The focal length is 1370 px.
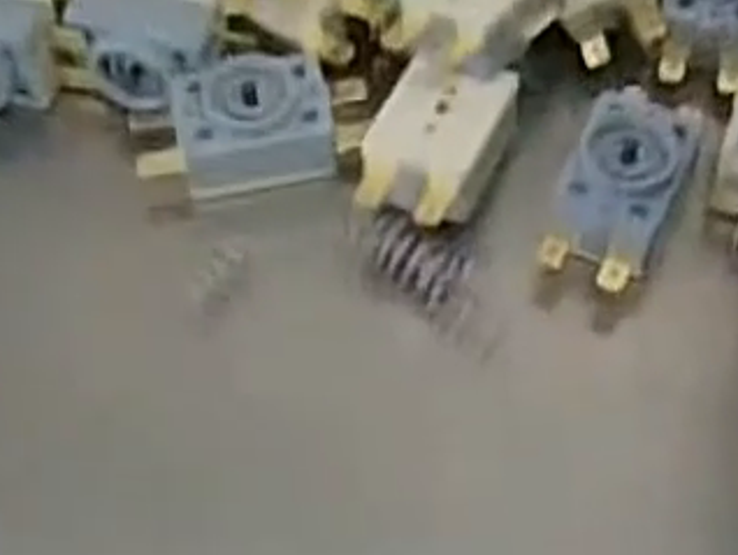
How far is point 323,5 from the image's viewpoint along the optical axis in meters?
0.340

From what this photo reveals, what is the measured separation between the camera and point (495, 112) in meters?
0.323

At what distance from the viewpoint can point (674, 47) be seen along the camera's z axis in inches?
13.71

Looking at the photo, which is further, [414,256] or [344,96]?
[344,96]

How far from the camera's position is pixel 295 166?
1.087 feet

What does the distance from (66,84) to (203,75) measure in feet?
0.149

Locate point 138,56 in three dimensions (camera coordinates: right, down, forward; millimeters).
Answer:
(-57, -54, 338)

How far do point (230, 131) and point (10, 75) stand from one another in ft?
0.202

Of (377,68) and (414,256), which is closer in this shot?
(414,256)

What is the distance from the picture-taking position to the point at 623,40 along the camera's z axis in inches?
13.80

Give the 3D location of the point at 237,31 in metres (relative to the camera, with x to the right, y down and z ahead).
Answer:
(-0.033, -0.061, 0.342)

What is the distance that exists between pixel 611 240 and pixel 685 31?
2.65 inches

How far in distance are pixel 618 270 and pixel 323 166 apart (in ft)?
0.253

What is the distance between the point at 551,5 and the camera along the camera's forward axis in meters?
0.341

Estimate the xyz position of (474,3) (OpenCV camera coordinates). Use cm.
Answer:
(2.5, -6.5, 32.3)

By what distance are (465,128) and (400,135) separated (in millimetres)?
15

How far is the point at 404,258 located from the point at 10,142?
13.3 centimetres

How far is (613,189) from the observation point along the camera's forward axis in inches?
12.26

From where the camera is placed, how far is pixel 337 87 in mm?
352

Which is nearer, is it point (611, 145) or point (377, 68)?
point (611, 145)

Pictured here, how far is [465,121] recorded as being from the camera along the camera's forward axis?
1.046 ft
